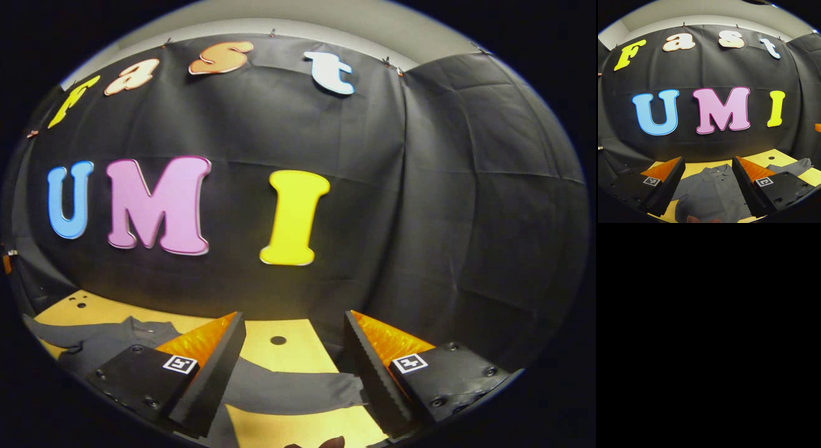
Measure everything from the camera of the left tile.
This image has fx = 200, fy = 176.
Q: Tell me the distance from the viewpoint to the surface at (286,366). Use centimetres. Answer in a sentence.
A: The depth of the surface at (286,366) is 40.2cm.
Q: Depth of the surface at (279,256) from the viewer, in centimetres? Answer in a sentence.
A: The distance from the camera to the surface at (279,256) is 57.0cm.
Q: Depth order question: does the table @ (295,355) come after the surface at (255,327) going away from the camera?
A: nope
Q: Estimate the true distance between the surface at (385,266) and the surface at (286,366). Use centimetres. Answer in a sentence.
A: The distance of the surface at (385,266) from the surface at (286,366) is about 47.1cm.
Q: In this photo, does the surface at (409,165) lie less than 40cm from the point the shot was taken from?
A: nope
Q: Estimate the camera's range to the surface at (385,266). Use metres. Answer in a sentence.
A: The surface at (385,266) is at a depth of 0.620m.
